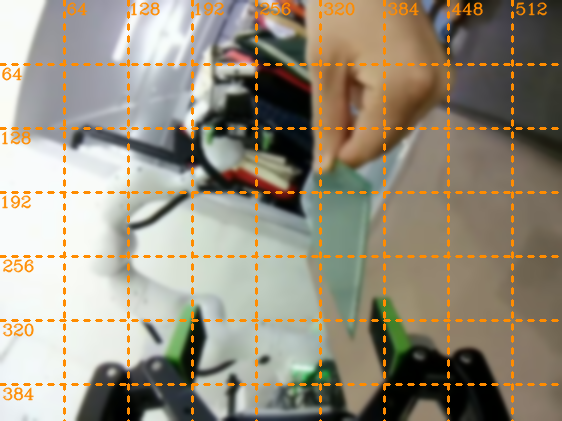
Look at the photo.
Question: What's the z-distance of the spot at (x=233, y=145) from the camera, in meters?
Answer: 0.72 m.

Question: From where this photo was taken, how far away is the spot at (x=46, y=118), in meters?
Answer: 1.80 m.

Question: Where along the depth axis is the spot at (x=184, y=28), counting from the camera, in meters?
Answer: 4.05 m.

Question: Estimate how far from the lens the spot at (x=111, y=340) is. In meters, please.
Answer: 2.16 m.

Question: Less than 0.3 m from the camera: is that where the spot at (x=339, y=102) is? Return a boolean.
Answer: True

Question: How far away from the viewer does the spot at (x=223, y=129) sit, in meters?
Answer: 0.55 m.

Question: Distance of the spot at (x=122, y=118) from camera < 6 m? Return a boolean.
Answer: True

